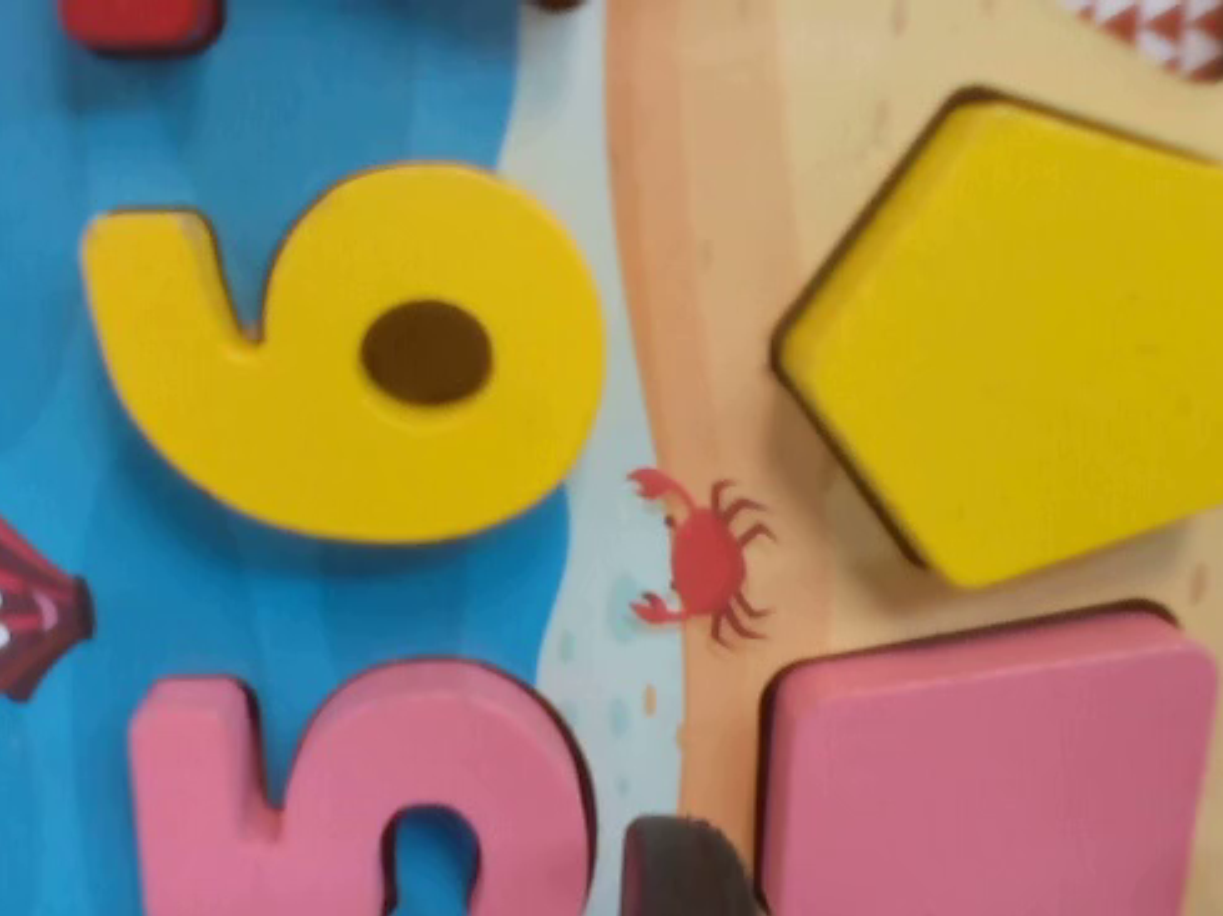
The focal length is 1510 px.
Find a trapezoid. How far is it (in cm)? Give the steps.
Location: (979, 804)
Endpoints: (767, 752), (1195, 825)
Apparent size = √((1195 − 767)² + (825 − 752)²) = 434 px
Actual size ≈ 3.5 cm
Distance from the camera = focal length × actual size / apparent size = 1510 × 3.5 / 434 = 12.2 cm
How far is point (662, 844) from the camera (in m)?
0.105
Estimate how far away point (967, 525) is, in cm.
11.7
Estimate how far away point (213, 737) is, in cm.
12.6
